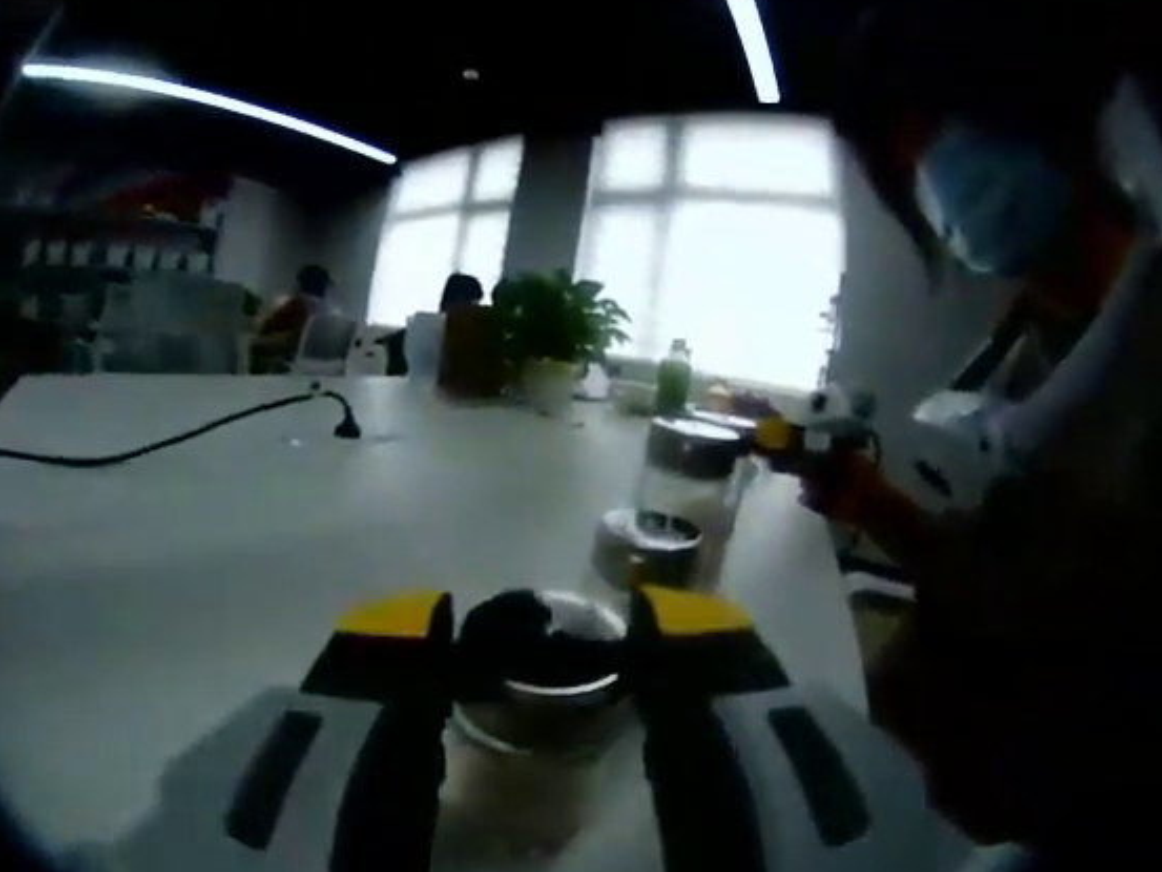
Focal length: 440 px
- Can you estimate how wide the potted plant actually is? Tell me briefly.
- Side to side, the width of the potted plant is about 32.2 cm.
